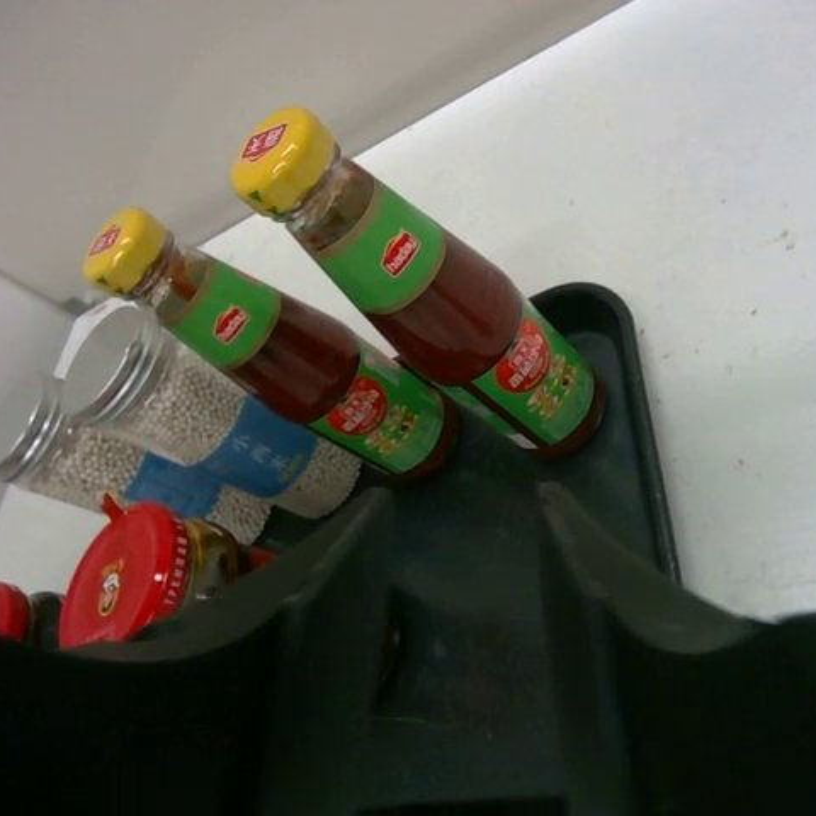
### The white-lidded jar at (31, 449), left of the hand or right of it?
left

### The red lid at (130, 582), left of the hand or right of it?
left

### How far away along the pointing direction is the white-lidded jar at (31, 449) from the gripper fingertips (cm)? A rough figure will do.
approx. 11 centimeters

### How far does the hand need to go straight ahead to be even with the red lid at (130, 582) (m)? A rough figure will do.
approx. 0.03 meters

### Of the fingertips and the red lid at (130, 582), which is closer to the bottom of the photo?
the red lid at (130, 582)

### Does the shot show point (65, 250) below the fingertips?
no

